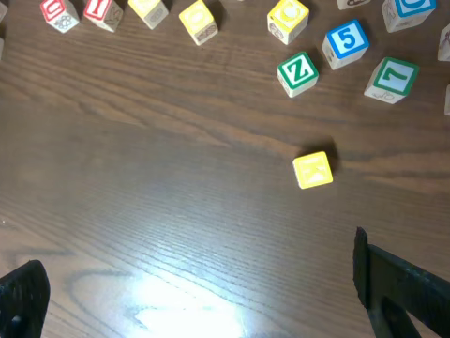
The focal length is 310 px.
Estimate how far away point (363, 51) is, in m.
0.289
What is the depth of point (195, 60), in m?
0.358
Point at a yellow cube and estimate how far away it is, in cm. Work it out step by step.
Position in the image: (311, 164)
Edges: (296, 174), (329, 166)
Size in the image = √((329 − 296)² + (174 − 166)²) = 34 px
True size ≈ 3.1 cm
Depth = focal length × true size ÷ size in the image = 310 × 3.1 ÷ 34 = 28.3 cm
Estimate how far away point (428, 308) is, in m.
0.067
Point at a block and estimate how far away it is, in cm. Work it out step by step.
Position in the image: (395, 73)
Edges: (373, 72), (410, 89)
Size in the image = √((410 − 373)² + (89 − 72)²) = 41 px
True size ≈ 3.5 cm
Depth = focal length × true size ÷ size in the image = 310 × 3.5 ÷ 41 = 26.5 cm
